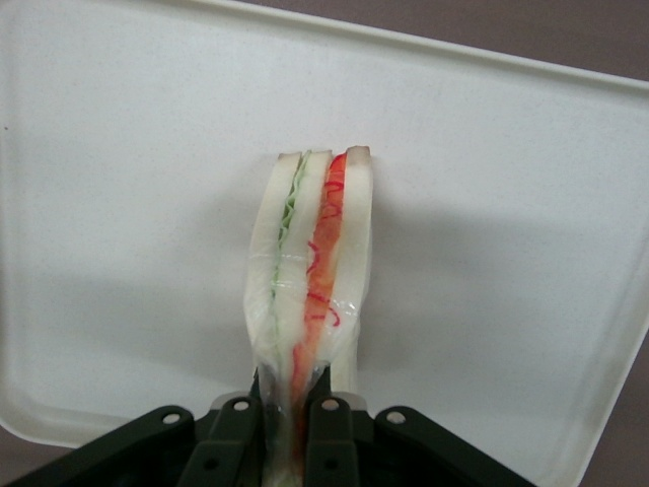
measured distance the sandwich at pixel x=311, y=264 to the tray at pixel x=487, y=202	0.12m
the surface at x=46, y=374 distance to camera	0.25m
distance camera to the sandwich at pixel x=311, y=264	0.15m
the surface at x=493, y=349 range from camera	0.24m
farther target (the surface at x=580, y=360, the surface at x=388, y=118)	The surface at x=580, y=360
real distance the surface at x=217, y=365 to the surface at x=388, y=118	0.18m
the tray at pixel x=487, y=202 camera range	0.21m
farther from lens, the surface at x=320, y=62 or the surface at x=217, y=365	The surface at x=217, y=365
